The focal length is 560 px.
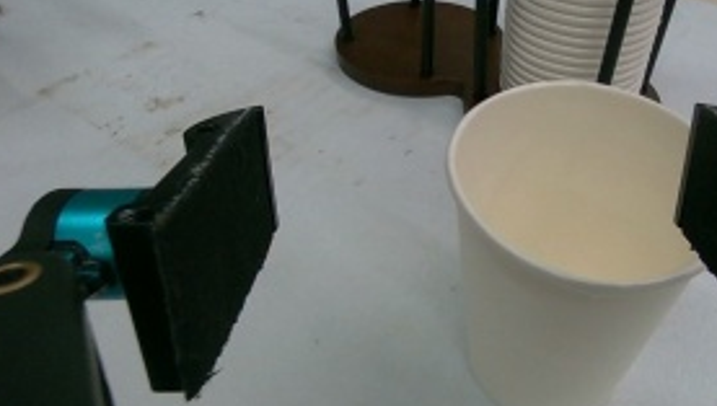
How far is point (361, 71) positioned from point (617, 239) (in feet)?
0.644

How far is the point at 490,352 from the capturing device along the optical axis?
0.168m

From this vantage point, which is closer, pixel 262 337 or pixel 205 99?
pixel 262 337

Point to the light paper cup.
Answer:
(570, 259)

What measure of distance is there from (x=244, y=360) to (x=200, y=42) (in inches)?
9.75

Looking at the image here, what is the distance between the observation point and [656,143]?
15.3 centimetres

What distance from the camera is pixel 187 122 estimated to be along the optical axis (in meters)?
0.318

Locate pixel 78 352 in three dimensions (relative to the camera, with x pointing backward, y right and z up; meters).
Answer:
(-0.057, -0.026, -0.014)

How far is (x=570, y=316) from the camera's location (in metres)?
0.130

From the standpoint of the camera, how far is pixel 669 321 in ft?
0.662

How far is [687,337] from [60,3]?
0.468 m

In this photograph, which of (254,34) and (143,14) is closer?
(254,34)

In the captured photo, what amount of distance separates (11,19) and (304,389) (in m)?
0.378

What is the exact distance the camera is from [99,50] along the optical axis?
0.387 meters

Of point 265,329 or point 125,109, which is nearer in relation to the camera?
point 265,329

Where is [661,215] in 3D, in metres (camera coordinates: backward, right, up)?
(-0.156, 0.089, -0.004)

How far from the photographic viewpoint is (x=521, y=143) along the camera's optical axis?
0.558 ft

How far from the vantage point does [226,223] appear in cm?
8.7
